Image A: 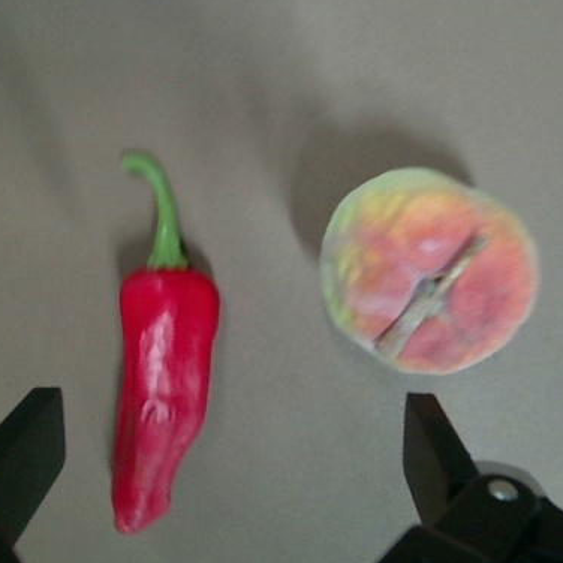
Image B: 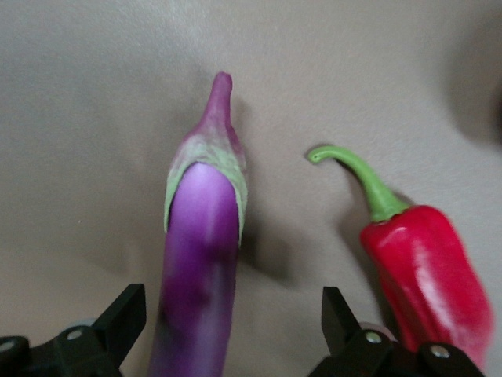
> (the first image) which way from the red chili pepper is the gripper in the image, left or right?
Right
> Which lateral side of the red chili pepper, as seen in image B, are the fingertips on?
Left
